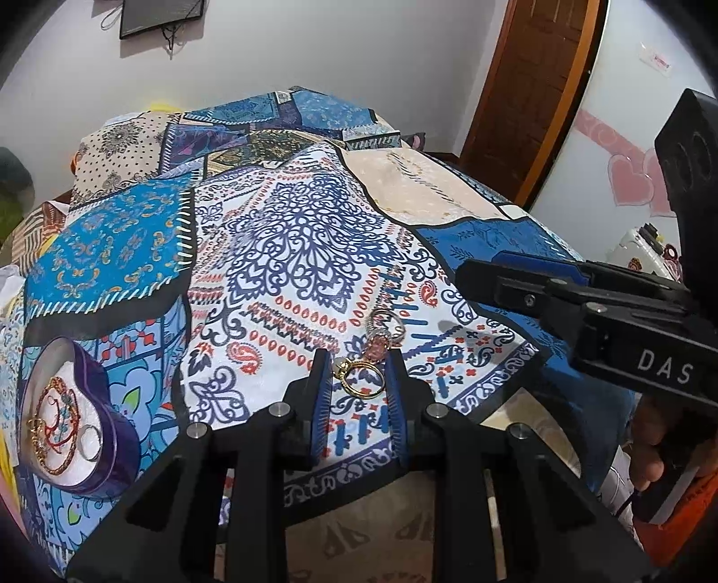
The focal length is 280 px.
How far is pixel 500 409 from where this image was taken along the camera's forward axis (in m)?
0.10

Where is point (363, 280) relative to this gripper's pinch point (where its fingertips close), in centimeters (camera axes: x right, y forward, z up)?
(0.2, 2.4, 4.0)

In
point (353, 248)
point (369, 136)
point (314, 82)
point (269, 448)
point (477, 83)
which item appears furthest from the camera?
point (477, 83)

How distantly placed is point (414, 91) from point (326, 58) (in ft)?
2.19

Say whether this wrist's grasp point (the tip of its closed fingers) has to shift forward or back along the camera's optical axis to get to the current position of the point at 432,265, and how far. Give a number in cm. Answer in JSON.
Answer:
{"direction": "forward", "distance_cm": 4.5}

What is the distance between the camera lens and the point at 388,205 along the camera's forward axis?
0.813 feet

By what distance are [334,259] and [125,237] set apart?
21.6cm

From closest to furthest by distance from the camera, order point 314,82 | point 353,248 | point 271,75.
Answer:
point 353,248 < point 271,75 < point 314,82

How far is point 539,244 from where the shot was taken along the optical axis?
25.3 centimetres

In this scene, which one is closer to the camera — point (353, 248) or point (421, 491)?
point (421, 491)

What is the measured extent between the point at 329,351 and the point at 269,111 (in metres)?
0.75

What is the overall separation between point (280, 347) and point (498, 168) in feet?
6.70

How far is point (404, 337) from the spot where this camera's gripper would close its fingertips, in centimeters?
2.7

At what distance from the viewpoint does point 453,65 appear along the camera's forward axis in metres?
1.37

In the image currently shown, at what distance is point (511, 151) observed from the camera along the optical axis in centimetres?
149.1

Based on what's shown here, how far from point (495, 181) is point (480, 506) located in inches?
82.33

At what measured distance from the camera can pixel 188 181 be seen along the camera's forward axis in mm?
306

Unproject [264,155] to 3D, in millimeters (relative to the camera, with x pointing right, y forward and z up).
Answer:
(-144, 364, 203)

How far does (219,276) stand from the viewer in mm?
149

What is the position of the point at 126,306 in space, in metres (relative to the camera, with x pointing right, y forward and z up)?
(-0.182, 0.158, -0.013)

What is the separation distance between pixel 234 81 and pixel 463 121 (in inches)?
68.13

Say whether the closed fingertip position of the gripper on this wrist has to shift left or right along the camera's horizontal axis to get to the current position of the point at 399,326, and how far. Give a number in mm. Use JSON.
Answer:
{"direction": "right", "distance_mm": 21}

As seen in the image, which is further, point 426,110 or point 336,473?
point 426,110

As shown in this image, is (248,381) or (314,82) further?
(314,82)

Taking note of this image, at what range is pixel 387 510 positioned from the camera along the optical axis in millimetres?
71

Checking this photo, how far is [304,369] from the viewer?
0.397 ft

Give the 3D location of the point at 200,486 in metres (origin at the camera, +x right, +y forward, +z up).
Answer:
(-0.039, 0.046, -0.049)
